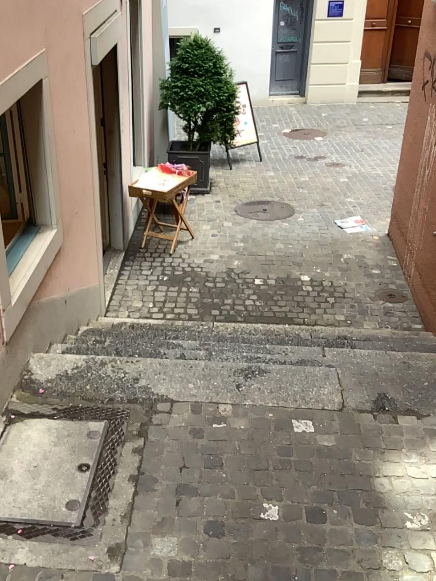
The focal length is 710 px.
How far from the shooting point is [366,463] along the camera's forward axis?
131 inches

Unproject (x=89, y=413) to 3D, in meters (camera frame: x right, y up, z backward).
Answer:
(-0.65, -0.62, -3.61)

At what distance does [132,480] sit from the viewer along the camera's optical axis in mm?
3205

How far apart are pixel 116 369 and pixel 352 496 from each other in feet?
4.85

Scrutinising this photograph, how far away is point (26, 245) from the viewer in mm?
3896

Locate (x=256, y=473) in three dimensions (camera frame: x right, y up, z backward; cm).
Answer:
(17, -82, -326)

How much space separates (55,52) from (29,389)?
2.01m

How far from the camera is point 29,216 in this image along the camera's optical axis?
13.1ft

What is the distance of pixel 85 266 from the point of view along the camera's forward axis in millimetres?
4770

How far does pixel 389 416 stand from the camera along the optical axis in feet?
12.0

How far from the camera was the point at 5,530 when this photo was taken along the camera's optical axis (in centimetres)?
290

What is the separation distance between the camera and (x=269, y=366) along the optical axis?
13.2 feet

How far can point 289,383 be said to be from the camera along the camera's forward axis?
153 inches

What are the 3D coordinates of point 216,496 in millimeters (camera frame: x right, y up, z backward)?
(-10, -888, -3126)
